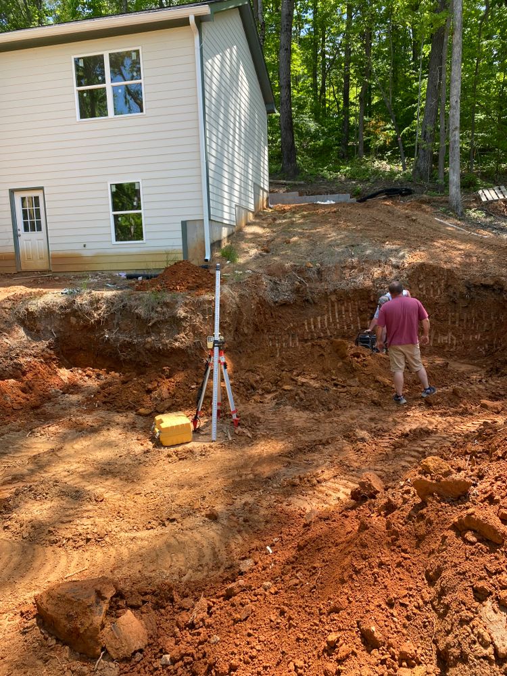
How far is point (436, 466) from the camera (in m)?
3.939
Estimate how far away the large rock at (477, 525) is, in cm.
307.4
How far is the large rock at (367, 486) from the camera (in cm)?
450.8
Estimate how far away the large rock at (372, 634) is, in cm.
290.2
